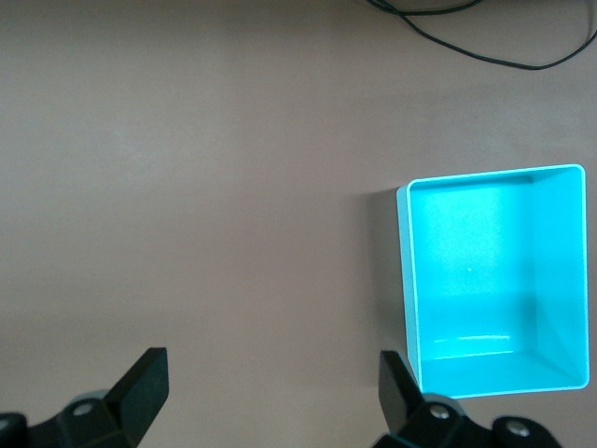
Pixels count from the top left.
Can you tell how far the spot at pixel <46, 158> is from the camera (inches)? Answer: About 23.3 inches.
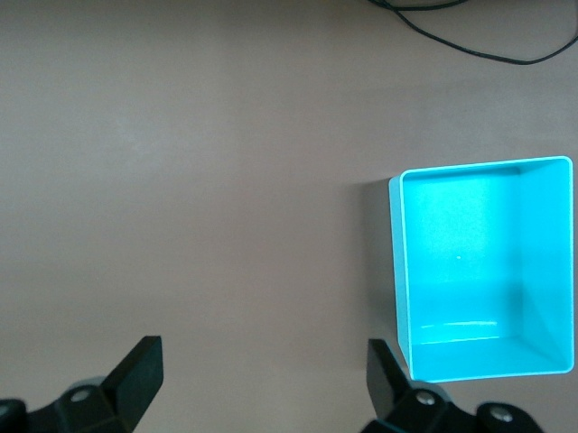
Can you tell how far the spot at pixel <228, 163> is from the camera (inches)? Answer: About 23.1 inches.
